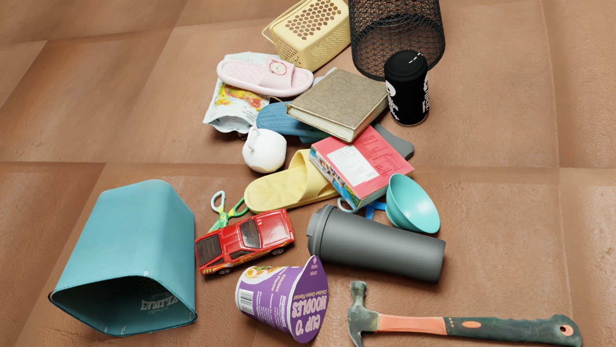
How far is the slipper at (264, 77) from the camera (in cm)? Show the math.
Edges: (219, 62), (310, 87)
True size parallel to the image plane ~ 21.5 cm
Apparent size = sqrt((310 - 219)**2 + (87 - 62)**2) = 94 px
Focal length ~ 440 px
Depth = focal length * true size / apparent size = 440 * 21.5 / 94 = 100.6 cm
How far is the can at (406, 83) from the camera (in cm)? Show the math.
Edges: (405, 50), (408, 126)
True size parallel to the image plane ~ 15.1 cm
Apparent size = sqrt((408 - 405)**2 + (126 - 50)**2) = 76 px
Depth = focal length * true size / apparent size = 440 * 15.1 / 76 = 87.4 cm
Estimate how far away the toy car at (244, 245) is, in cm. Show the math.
Edges: (196, 260), (291, 225)
True size parallel to the image plane ~ 19.1 cm
Apparent size = sqrt((291 - 196)**2 + (260 - 225)**2) = 101 px
Depth = focal length * true size / apparent size = 440 * 19.1 / 101 = 83.2 cm
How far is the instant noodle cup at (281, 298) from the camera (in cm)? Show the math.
Edges: (234, 297), (328, 297)
True size parallel to the image plane ~ 15.6 cm
Apparent size = 328 - 234 = 94 px
Depth = focal length * true size / apparent size = 440 * 15.6 / 94 = 73.0 cm
